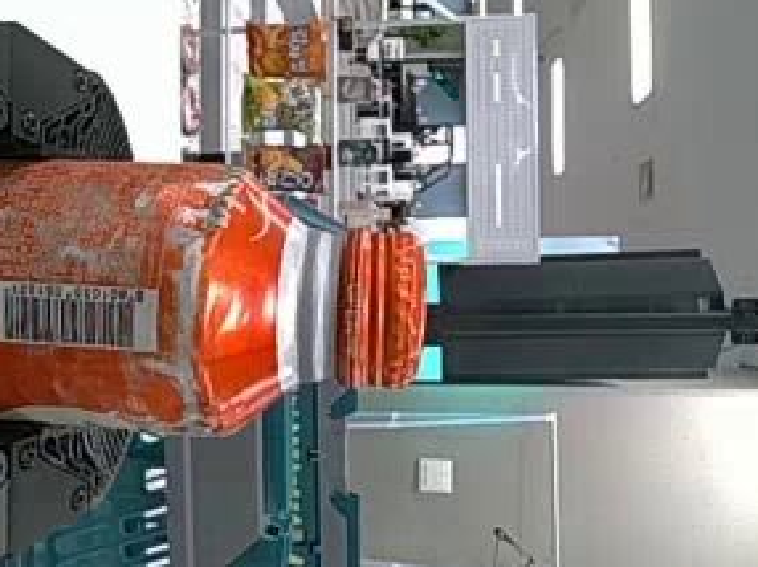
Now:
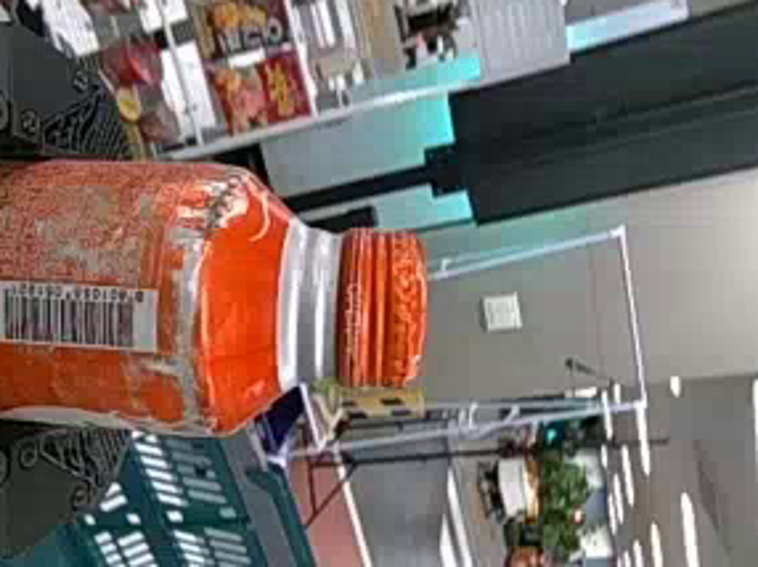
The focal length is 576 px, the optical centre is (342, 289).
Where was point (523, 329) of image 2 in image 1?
[452, 495]
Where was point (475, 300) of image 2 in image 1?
[413, 460]
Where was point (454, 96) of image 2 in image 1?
[444, 267]
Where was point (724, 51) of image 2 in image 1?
[655, 281]
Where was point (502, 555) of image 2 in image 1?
out of view
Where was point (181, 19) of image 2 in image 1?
[237, 151]
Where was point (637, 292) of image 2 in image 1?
[558, 477]
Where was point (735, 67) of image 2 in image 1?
[663, 294]
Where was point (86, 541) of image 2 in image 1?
[143, 552]
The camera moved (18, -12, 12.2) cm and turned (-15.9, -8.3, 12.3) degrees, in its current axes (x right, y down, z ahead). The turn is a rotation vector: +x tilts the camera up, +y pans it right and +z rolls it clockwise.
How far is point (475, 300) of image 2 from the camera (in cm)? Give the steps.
Match in image 1: (413, 460)
Lens distortion: small
Corrected for the turn = (413, 460) rotated by (15.9, 8.3, -12.3) degrees = (513, 271)
Disparity in x = 513 - 475 = 38 px
Pixels from centre = 513 - 342 = 171 px
Depth = (focal length * move right - pixels from centre * move ahead) / disparity = (576 * 18 - 171 * 12.2) / 38 = (10368 - 2086.2) / 38 = 8281.8 / 38 = 217.9 cm
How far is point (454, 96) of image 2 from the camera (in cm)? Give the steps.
Match in image 1: (444, 267)
Lens distortion: small
Corrected for the turn = (444, 267) rotated by (15.9, 8.3, -12.3) degrees = (515, 64)
Disparity in x = 515 - 454 = 61 px
Pixels from centre = 515 - 342 = 173 px
Depth = (focal length * move right - pixels from centre * move ahead) / disparity = (576 * 18 - 173 * 12.2) / 61 = (10368 - 2110.6) / 61 = 8257.4 / 61 = 135.4 cm
